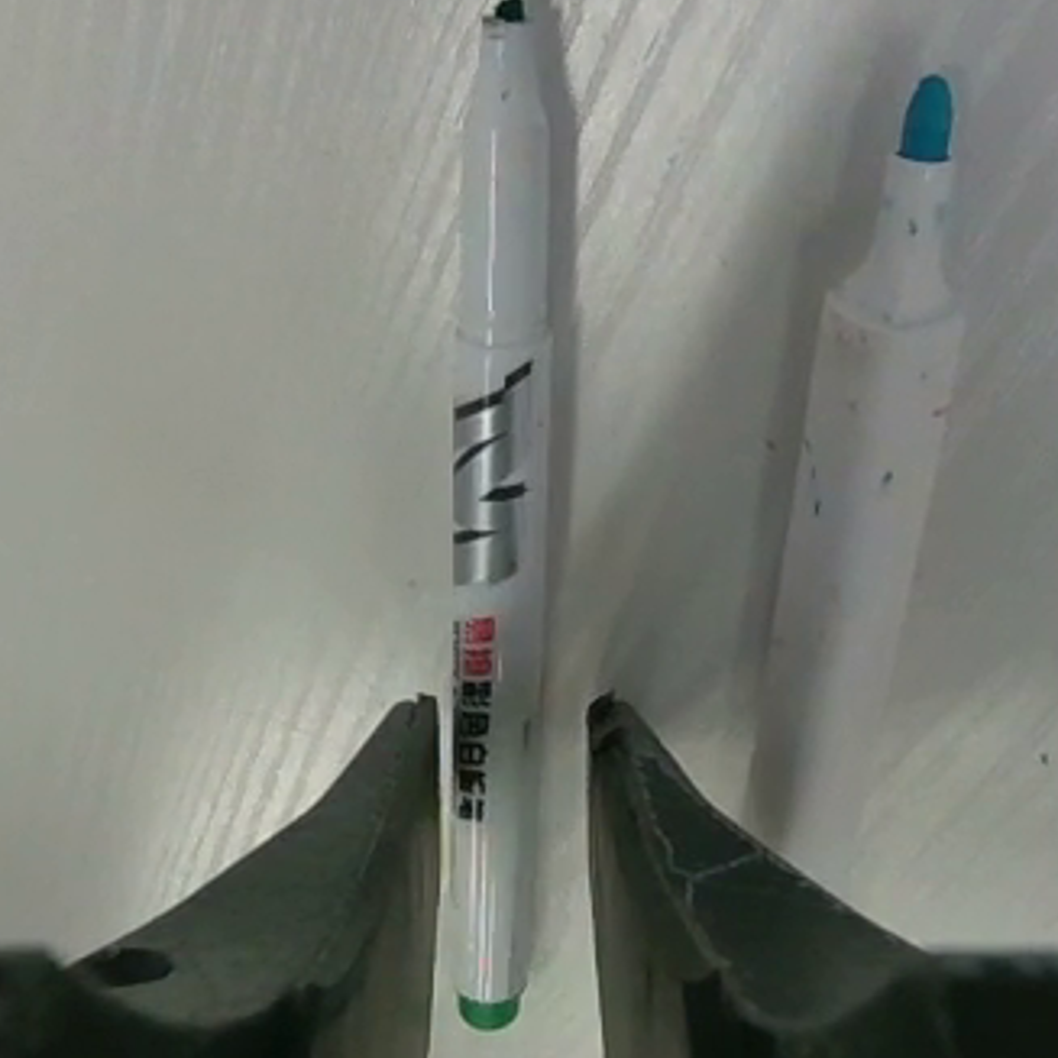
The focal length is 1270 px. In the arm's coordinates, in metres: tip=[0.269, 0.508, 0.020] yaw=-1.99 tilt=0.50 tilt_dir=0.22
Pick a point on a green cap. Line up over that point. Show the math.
Green cap: pixel (483, 1014)
Going straight down, the gripper lands at: (514, 716)
Gap right in the picture ~ -0.004 m
Gap up in the picture ~ -0.049 m
Picture right, in the arm's axes = (cos(yaw), sin(yaw)) = (cos(-1.99), sin(-1.99)) = (-0.407, -0.913)
Picture up, in the arm's axes = (-sin(yaw), cos(yaw)) = (0.913, -0.407)
Move = gap right * picture right + gap up * picture up = -0.004 * (-0.407, -0.913) + (-0.049) * (0.913, -0.407) = (-0.043, 0.024) m
New position = tip + move = (0.269, 0.508) + (-0.043, 0.024) = (0.226, 0.532) m
Length of the move = sqrt((-0.043)**2 + 0.024**2) = 0.049 m
Lined up already (within 0.02 m)? 0.049 >= 0.02, so no
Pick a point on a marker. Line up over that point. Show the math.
Marker: pixel (506, 189)
Going straight down, the gripper lands at: (514, 716)
Gap right in the picture ~ -0.002 m
Gap up in the picture ~ 0.061 m
Picture right, in the arm's axes = (cos(yaw), sin(yaw)) = (cos(-1.99), sin(-1.99)) = (-0.407, -0.913)
Picture up, in the arm's axes = (-sin(yaw), cos(yaw)) = (0.913, -0.407)
Move = gap right * picture right + gap up * picture up = -0.002 * (-0.407, -0.913) + 0.061 * (0.913, -0.407) = (0.057, -0.023) m
New position = tip + move = (0.269, 0.508) + (0.057, -0.023) = (0.326, 0.485) m
Length of the move = sqrt(0.057**2 + (-0.023)**2) = 0.061 m
Lined up already (within 0.02 m)? 0.061 >= 0.02, so no
